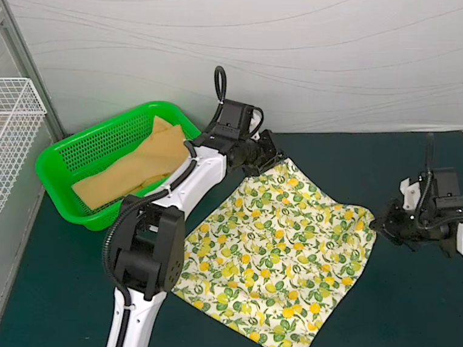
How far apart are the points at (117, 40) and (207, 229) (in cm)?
49.2
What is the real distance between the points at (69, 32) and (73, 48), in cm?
5.0
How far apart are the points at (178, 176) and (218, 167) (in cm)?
9.1
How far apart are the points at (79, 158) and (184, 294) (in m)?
0.464
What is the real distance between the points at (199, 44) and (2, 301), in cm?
72.9
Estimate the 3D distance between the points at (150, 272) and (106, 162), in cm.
60.8
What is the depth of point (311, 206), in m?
1.042
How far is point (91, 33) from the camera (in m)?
1.025
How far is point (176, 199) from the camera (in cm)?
64.9
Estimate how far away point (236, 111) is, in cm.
83.7
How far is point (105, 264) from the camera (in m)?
0.572
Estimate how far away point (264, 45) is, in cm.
106.8
